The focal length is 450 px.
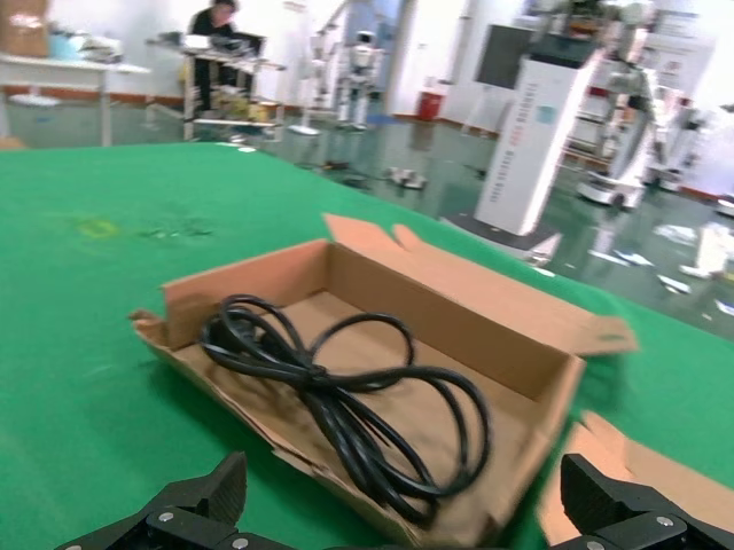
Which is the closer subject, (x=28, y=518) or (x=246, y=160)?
(x=28, y=518)

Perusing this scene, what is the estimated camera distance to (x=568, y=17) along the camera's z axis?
7.260ft

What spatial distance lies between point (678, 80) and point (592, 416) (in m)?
7.164

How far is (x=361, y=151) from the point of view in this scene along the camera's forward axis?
5110 millimetres

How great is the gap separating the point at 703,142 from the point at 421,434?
7160mm

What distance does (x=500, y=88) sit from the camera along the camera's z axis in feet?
21.464

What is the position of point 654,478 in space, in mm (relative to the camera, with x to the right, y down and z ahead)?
(192, 135, 299)

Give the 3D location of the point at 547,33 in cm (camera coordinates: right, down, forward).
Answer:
(91.2, -125.1, 227.8)

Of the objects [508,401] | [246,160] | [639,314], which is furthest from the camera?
[246,160]

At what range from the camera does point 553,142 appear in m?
2.231

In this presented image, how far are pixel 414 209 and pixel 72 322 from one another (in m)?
3.353

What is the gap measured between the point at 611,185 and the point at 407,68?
330.9cm

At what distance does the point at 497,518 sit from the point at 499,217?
7.906 ft

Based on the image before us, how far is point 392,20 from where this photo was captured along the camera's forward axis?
6187 millimetres

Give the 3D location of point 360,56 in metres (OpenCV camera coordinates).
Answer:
(-0.115, -2.907, 5.874)

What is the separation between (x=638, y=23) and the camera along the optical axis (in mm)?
2145

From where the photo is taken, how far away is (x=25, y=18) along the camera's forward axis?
2.196 meters

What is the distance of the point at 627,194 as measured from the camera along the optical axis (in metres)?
5.112

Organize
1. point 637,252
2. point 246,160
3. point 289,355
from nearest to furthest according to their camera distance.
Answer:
1. point 289,355
2. point 246,160
3. point 637,252

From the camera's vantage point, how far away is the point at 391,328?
1.372 ft

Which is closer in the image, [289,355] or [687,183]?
[289,355]

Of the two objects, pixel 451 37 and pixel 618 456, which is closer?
pixel 618 456

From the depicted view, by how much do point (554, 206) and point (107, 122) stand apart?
405.2 cm
